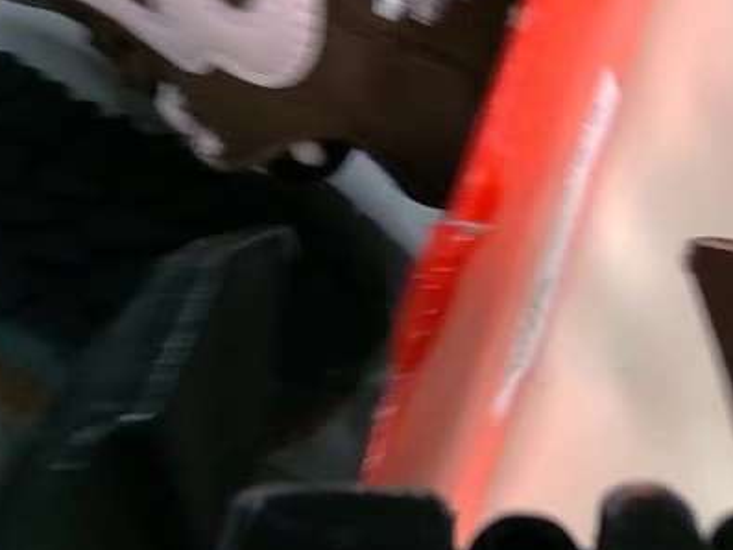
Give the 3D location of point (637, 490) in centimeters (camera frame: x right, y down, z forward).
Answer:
(2.2, 1.7, 5.8)

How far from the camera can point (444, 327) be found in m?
0.123

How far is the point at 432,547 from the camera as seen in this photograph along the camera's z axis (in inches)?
2.08

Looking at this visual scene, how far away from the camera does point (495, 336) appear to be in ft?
0.416

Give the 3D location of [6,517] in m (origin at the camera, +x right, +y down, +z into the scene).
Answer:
(-0.027, 0.018, 0.060)

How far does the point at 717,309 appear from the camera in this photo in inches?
3.80

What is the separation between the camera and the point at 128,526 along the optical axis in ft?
0.220

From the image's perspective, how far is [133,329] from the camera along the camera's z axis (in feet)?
0.242

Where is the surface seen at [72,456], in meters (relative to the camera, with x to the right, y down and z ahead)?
(-0.024, 0.015, 0.063)

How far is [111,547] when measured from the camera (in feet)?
0.212

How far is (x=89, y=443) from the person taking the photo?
0.209 feet

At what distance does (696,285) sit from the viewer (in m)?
0.103
